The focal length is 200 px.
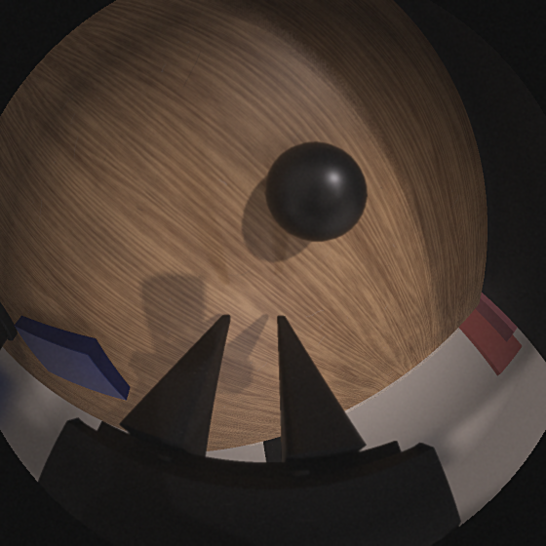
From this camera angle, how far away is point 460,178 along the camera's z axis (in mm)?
99

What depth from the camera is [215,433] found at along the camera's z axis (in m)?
0.299

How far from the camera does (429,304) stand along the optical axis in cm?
17.3

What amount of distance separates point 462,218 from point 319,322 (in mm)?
174

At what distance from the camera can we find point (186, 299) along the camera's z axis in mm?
119

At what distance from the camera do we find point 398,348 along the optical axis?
20.8 centimetres

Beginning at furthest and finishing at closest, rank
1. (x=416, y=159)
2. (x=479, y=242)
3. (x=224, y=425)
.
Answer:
1. (x=224, y=425)
2. (x=479, y=242)
3. (x=416, y=159)

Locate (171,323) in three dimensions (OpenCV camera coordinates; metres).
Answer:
(-0.075, 0.037, 0.128)

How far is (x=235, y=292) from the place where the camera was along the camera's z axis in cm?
12.2

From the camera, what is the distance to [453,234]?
127mm

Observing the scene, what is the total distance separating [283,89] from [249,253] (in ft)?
0.303

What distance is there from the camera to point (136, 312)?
11.9 centimetres

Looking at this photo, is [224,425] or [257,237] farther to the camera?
[224,425]

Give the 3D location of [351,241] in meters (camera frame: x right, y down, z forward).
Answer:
(0.049, -0.020, 0.116)

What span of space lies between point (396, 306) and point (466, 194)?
132 millimetres

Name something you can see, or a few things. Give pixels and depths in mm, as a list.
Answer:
- box (78, 355): 108 mm
- ball (316, 191): 57 mm

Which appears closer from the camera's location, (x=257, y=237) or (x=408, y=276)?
(x=257, y=237)

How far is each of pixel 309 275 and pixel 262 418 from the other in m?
0.279
